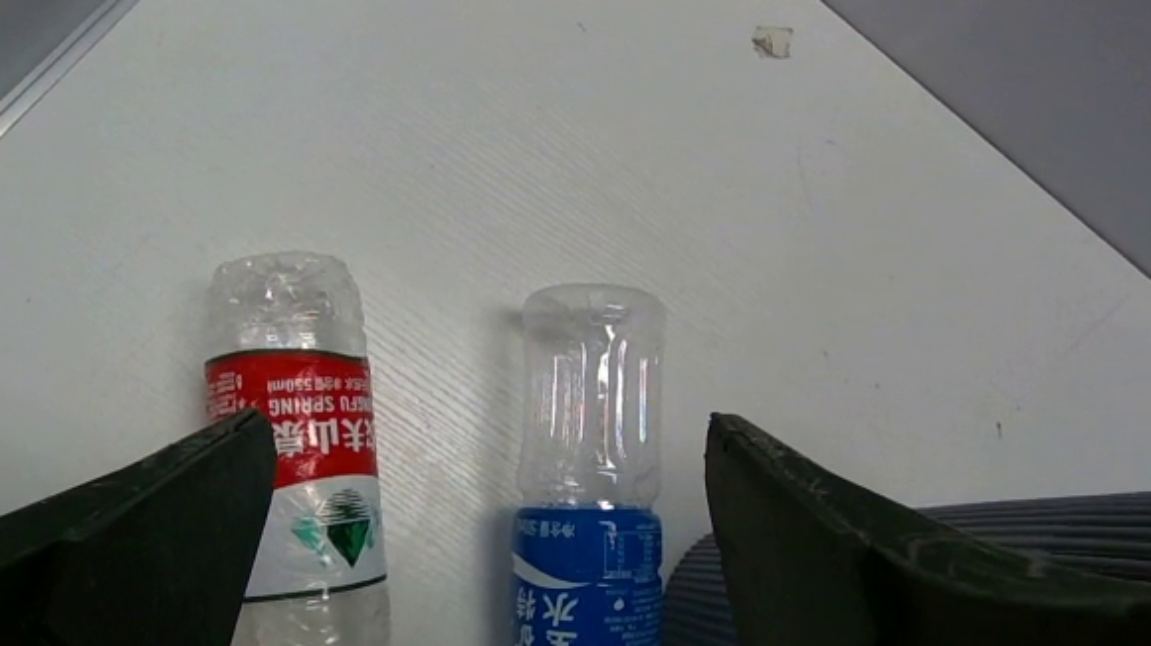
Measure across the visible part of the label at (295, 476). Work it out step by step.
Physical span ≈ 8.5 cm
Opposite edges: (284, 352), (306, 593)
Span in the image = √((306 - 284)² + (593 - 352)²) = 242 px
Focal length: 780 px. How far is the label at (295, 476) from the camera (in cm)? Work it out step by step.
Depth = focal length · physical span / span in the image = 780 · 8.5 / 242 = 27.4 cm
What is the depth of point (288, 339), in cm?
28.6
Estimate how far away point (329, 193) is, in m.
0.364
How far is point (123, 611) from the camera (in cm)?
9.4
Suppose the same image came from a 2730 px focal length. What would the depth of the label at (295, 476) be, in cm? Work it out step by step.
Depth = focal length · physical span / span in the image = 2730 · 8.5 / 242 = 95.9 cm
